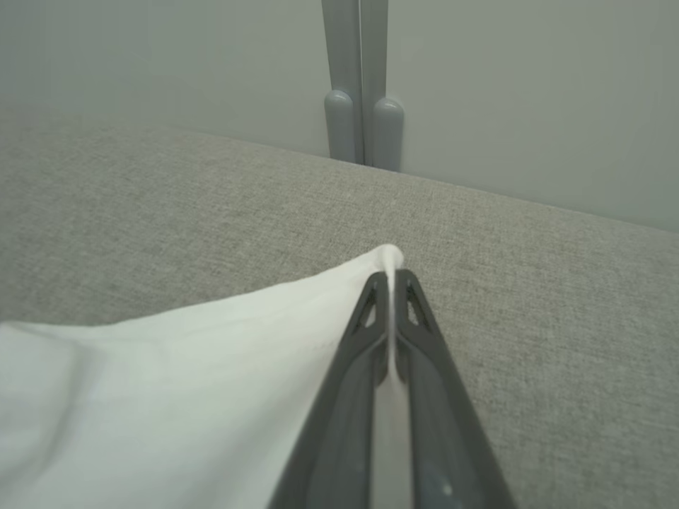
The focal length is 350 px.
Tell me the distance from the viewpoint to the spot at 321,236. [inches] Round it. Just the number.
6
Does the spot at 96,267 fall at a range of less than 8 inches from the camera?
Yes
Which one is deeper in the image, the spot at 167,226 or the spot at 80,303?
spot at 167,226
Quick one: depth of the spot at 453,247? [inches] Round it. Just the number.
6
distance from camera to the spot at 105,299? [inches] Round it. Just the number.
6
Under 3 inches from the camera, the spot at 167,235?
No
